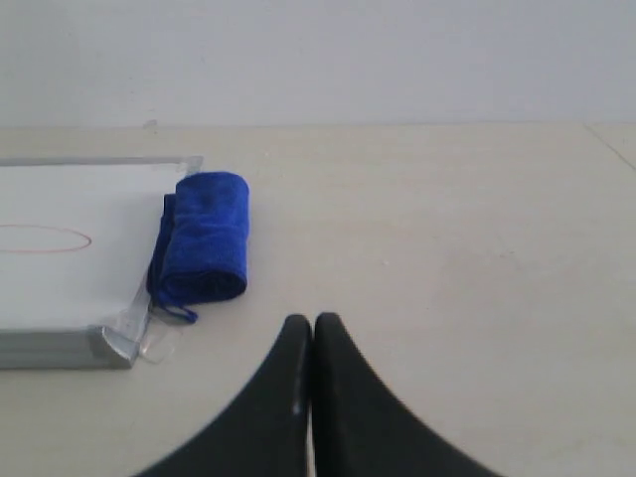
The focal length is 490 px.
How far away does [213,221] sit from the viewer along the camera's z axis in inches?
16.62

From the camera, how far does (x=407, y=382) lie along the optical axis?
12.84 inches

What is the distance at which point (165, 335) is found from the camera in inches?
14.38

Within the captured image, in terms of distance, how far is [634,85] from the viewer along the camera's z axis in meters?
0.644

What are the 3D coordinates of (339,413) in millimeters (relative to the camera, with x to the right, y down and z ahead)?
(3, 30, 76)

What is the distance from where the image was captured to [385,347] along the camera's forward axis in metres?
0.351

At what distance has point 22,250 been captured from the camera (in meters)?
0.450

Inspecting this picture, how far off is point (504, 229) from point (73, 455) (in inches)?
15.30

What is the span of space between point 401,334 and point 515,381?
0.262ft

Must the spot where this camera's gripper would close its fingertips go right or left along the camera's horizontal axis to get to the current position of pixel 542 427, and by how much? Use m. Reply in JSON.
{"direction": "right", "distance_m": 0.136}

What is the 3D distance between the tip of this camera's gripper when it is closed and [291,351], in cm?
2.6

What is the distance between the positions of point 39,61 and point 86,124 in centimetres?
9.5

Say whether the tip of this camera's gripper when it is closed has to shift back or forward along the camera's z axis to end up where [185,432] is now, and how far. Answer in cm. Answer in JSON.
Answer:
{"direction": "forward", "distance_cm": 18.0}

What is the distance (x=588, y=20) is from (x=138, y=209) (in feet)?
1.858

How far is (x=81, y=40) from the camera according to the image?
0.613m

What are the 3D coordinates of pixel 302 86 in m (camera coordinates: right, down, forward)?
(-0.019, -0.173, 0.647)

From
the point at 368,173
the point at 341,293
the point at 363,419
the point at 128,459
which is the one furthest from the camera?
the point at 368,173

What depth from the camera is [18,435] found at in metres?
0.301

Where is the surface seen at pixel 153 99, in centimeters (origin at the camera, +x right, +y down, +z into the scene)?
(-21.8, -15.9, 65.9)

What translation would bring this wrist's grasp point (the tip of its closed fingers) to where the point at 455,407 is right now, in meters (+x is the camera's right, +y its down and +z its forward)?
(0.088, 0.087, 0.189)

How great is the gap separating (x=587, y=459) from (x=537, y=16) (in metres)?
0.504

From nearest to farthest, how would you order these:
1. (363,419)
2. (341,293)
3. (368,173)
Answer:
(363,419), (341,293), (368,173)

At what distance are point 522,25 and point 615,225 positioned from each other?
27.6cm

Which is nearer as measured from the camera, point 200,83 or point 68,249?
point 68,249

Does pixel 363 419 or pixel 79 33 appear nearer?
pixel 363 419

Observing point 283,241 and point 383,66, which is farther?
point 383,66

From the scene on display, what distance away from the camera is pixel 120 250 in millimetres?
446
